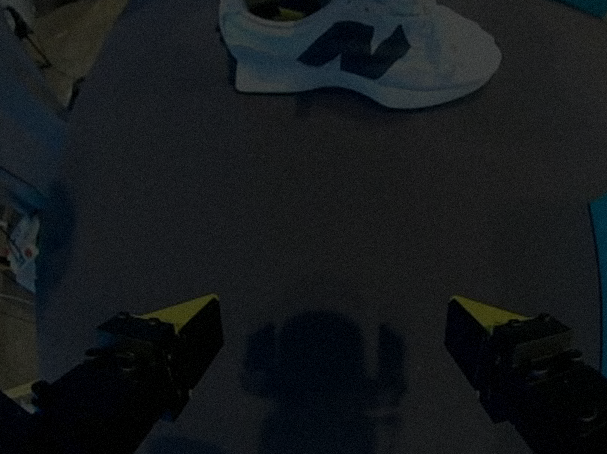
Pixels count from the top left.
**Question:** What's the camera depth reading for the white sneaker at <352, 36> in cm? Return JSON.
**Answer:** {"value_cm": 22.5}

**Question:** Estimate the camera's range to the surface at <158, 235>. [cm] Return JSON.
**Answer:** {"value_cm": 27.8}

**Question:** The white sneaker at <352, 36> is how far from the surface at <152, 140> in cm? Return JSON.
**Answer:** {"value_cm": 22.9}

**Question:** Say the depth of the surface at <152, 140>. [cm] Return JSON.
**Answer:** {"value_cm": 30.2}

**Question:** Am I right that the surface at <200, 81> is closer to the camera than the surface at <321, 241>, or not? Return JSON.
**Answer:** {"value": false}

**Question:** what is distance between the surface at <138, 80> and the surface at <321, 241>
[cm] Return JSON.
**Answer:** {"value_cm": 30.0}

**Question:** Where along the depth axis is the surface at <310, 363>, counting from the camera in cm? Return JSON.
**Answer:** {"value_cm": 24.5}

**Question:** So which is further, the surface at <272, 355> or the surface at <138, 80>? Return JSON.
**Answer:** {"value": "surface at <138, 80>"}

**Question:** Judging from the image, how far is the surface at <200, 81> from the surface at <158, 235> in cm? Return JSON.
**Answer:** {"value_cm": 17.6}

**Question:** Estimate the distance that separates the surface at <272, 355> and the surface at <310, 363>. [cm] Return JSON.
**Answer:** {"value_cm": 3.2}

